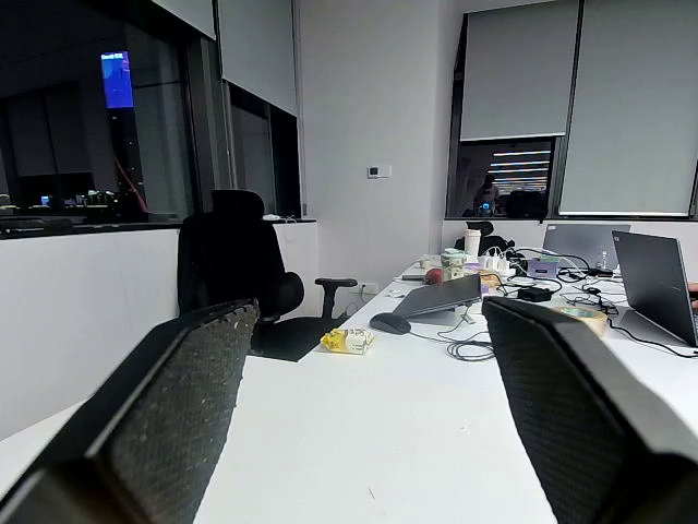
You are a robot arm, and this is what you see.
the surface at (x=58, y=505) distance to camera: 4.2 centimeters
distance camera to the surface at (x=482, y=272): 125.6 centimeters
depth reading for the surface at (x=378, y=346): 69.5 centimeters
